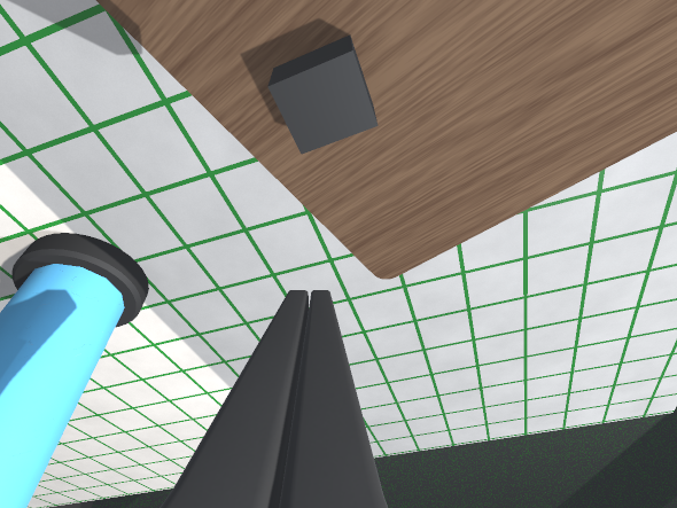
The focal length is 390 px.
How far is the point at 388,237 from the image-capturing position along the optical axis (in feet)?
0.97

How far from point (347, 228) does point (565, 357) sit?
0.29 m

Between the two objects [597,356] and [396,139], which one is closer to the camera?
[396,139]

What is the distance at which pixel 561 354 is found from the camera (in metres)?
0.41

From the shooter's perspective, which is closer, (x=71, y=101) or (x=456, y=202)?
(x=71, y=101)

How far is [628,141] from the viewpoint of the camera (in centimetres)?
24.8

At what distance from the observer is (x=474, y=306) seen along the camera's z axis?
35.3 cm

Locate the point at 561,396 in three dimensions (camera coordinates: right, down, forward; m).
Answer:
(0.267, 0.170, 0.468)

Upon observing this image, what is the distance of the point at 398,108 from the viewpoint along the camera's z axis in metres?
0.23

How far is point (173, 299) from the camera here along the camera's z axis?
0.34 m

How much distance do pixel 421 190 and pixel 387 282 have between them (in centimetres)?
9.2

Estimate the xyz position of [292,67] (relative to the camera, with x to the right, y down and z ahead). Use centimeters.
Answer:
(-2.4, -9.5, 20.1)

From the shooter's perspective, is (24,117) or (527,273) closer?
(24,117)

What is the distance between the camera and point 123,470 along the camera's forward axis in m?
0.59

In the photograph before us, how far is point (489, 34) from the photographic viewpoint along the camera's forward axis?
20.6 centimetres

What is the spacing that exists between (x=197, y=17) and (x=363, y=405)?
0.42m

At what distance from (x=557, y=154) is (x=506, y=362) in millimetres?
247
